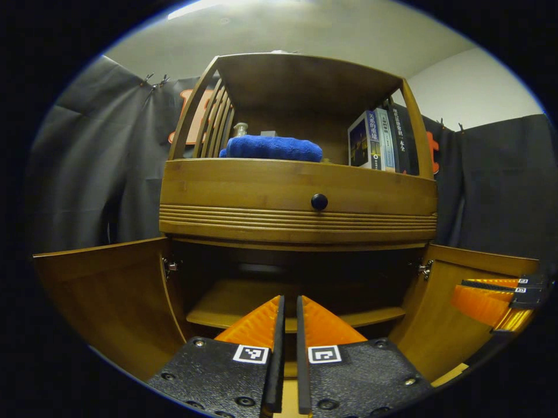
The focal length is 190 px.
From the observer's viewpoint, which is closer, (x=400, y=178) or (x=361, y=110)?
(x=400, y=178)

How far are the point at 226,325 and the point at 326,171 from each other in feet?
1.276

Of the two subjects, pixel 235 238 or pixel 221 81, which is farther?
pixel 221 81

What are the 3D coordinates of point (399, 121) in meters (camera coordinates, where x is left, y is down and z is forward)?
(-0.324, -0.281, 0.380)

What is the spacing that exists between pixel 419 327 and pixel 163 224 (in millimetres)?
572

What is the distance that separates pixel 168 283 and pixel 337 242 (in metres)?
0.319

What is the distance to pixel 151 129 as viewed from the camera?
60.1cm

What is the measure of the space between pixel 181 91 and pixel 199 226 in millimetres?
846

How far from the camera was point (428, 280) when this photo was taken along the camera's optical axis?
0.260 meters

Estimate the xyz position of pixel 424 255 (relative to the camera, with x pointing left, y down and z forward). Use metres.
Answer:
(-0.302, 0.111, 0.292)

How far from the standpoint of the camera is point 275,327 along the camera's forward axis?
0.290 ft

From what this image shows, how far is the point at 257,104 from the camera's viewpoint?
2.035 feet

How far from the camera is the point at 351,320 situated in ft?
1.091

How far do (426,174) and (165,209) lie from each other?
511mm

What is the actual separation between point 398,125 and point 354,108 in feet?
0.840

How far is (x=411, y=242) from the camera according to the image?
28.1cm

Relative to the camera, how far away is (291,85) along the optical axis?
0.486 metres

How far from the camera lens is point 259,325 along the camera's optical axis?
0.293 feet

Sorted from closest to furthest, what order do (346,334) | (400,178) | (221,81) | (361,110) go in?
(346,334), (400,178), (221,81), (361,110)

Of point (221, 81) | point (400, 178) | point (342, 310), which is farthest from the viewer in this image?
point (221, 81)

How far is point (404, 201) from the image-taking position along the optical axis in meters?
0.279

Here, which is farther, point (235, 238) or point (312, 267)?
point (312, 267)

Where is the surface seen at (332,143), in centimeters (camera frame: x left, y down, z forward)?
(-19.7, -28.2, 63.5)
